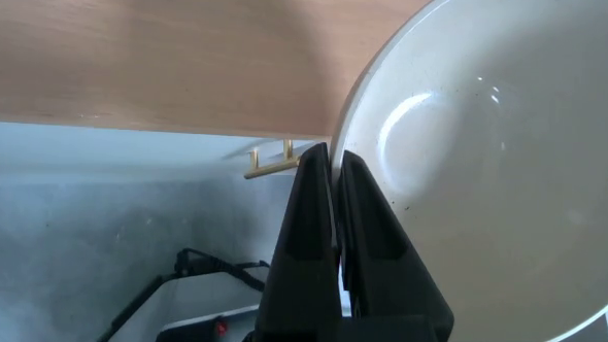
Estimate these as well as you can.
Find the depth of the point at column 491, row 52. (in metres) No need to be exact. 0.15 metres
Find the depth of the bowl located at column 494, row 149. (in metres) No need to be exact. 0.17 metres
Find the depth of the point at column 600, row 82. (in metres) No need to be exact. 0.15 metres
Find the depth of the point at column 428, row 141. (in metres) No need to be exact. 0.16 metres
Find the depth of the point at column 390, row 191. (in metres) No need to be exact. 0.16 metres
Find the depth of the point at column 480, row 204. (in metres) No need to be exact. 0.17 metres
